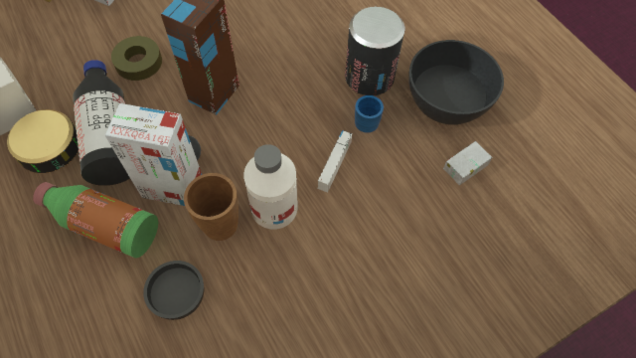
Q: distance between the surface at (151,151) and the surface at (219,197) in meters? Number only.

0.117

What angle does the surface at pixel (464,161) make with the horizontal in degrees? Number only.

0

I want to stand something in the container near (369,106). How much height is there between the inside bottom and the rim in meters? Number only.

0.036

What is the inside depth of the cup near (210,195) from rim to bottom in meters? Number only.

0.080

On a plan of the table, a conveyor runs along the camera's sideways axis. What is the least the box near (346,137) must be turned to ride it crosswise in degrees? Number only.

21

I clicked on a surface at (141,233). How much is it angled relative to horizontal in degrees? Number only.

89

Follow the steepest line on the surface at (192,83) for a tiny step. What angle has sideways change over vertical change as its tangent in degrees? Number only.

0

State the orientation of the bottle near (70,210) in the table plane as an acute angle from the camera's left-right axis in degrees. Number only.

23

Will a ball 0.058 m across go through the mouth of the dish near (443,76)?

Yes.

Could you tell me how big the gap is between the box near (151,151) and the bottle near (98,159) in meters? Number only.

0.011

